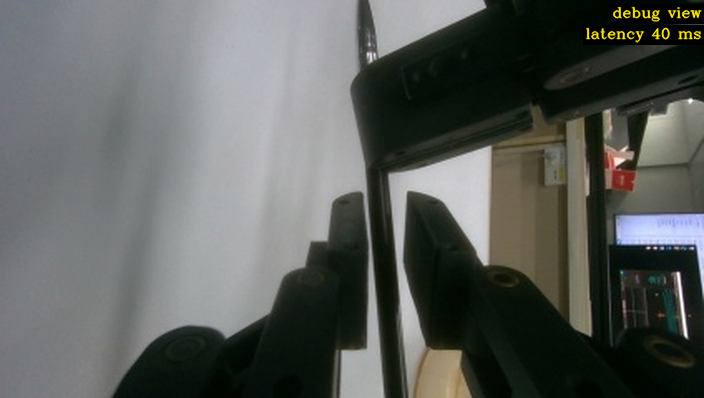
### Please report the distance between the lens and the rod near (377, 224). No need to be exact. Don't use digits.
eight centimetres

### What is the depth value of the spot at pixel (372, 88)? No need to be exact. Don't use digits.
nine centimetres

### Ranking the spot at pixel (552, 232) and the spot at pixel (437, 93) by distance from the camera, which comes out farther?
the spot at pixel (552, 232)

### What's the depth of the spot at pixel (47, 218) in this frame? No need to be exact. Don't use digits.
ten centimetres

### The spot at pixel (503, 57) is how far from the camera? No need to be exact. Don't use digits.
seven centimetres

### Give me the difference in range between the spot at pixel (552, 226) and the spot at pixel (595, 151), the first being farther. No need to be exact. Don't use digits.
thirty-six centimetres

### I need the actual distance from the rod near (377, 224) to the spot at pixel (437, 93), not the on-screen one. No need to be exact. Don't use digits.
three centimetres

